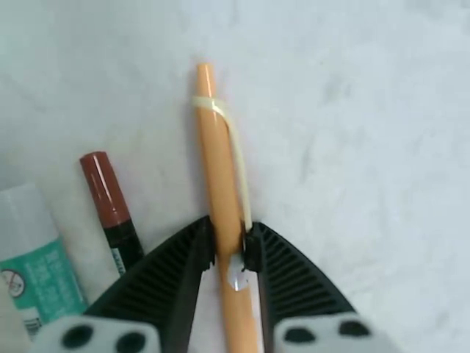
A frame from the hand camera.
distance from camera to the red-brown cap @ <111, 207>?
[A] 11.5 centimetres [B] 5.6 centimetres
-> [A] 11.5 centimetres
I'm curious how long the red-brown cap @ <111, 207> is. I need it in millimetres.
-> 26 millimetres.
